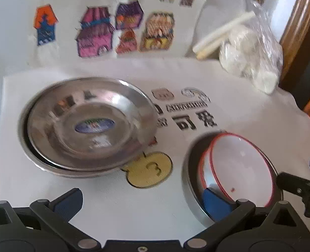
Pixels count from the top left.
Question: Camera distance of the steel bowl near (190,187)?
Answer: 153 mm from the camera.

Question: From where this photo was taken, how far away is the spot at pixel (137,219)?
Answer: Close to 168 mm.

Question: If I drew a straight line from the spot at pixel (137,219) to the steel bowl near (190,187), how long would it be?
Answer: My estimate is 64 mm.

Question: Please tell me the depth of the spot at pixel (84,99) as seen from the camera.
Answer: 251 mm.

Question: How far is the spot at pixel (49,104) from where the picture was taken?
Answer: 219 mm from the camera.

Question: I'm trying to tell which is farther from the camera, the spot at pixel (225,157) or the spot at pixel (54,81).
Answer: The spot at pixel (54,81), by depth.

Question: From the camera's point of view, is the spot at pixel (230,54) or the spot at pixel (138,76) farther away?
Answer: The spot at pixel (230,54), I'd say.

